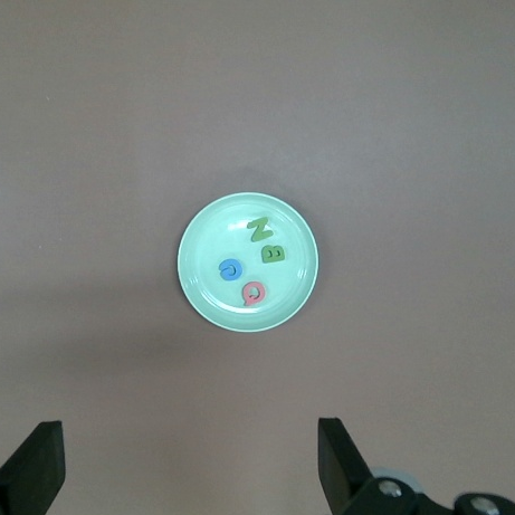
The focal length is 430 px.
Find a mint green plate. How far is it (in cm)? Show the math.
Location: (247, 256)
Edges: (178, 261), (317, 261)
Size in pixels = 317 - 178 = 139 px
Actual size: about 19.7 cm
Depth = focal length * actual size / size in pixels = 430 * 19.7 / 139 = 60.9 cm
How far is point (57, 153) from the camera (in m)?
0.615
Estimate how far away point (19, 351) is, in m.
0.654
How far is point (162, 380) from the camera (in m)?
0.657
